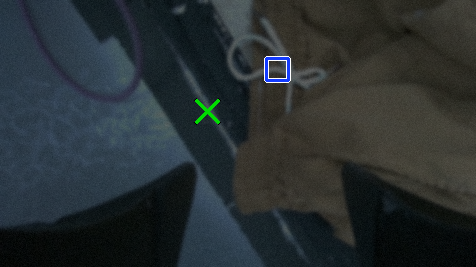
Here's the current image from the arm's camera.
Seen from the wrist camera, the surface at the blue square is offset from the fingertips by 7 millimeters right.
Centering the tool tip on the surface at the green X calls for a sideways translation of 72 millimeters left.
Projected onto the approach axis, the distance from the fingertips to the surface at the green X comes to 141 millimeters.
